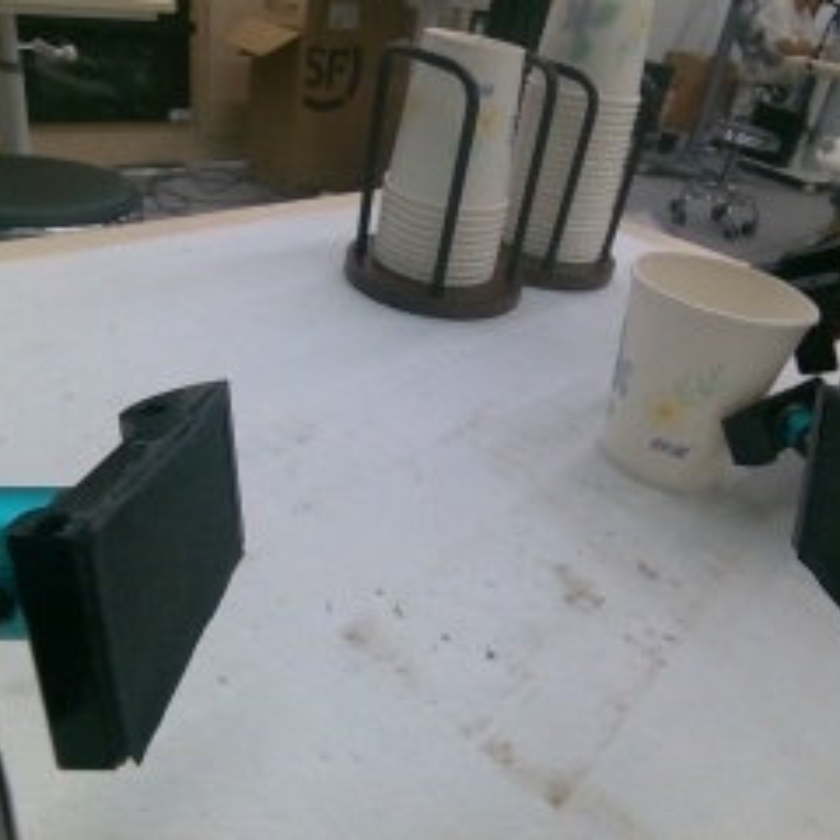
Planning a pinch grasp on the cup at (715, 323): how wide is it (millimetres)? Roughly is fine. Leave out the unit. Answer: 56
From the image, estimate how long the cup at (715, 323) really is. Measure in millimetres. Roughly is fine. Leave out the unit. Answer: 99
